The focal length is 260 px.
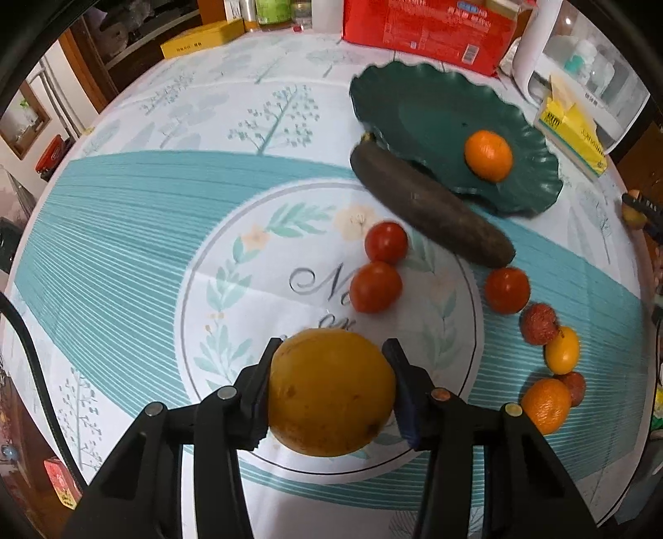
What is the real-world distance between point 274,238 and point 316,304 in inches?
2.10

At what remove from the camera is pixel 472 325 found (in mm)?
148

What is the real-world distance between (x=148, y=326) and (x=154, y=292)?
2.5cm

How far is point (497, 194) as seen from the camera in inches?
6.75

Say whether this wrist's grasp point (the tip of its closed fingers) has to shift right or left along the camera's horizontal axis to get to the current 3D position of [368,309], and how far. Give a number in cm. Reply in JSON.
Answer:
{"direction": "right", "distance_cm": 2.1}

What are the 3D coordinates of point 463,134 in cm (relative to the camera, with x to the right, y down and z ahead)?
(13.6, -14.9, 20.2)

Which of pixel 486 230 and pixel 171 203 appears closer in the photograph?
pixel 486 230

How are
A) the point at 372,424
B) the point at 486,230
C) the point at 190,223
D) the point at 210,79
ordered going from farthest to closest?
the point at 210,79 > the point at 190,223 > the point at 486,230 > the point at 372,424

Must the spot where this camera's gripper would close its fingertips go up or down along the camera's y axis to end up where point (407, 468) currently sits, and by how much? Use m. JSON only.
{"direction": "down", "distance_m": 0.079}

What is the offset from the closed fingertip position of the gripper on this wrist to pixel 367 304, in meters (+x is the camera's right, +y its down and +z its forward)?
(0.021, -0.022, 0.006)

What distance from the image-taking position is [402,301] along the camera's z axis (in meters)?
0.15

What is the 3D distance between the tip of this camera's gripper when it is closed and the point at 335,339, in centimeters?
4.1

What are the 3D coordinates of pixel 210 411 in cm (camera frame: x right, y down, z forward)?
(-3.7, 4.0, 6.6)

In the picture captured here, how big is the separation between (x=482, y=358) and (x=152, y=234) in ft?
0.86

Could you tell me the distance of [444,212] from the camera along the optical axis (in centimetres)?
14.3

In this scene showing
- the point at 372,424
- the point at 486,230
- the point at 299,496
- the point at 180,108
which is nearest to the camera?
the point at 372,424

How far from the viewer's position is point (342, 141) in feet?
0.65

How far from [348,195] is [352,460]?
6.93 inches

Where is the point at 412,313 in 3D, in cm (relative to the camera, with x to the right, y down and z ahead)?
(5.1, 2.0, 15.0)

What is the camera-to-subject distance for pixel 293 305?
0.497 ft

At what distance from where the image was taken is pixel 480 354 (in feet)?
0.47

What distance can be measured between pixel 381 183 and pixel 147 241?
0.18m

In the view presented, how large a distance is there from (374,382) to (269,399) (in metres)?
0.04

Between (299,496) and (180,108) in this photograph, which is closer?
(299,496)

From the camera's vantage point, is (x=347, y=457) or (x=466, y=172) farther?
(x=466, y=172)

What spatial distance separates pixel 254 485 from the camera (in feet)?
0.37

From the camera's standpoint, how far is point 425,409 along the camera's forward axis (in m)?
0.07
